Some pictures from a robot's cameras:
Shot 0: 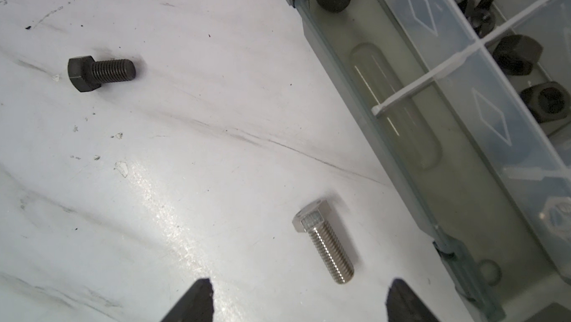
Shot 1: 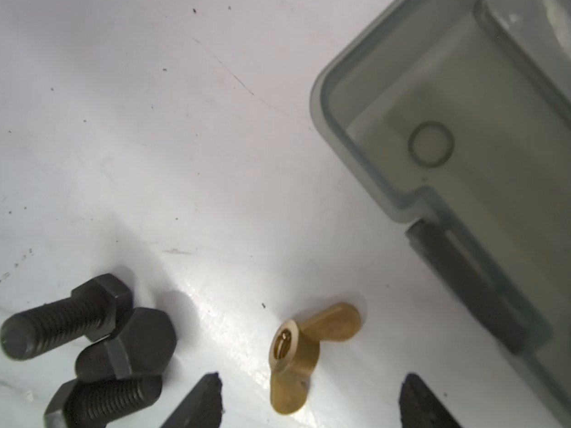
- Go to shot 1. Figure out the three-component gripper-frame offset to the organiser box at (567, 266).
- right: 0.086 m, up: 0.030 m, forward: 0.025 m
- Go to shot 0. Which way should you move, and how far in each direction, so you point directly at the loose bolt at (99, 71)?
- left: 0.151 m, up: 0.038 m
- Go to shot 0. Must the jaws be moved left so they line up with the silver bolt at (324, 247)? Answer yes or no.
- no
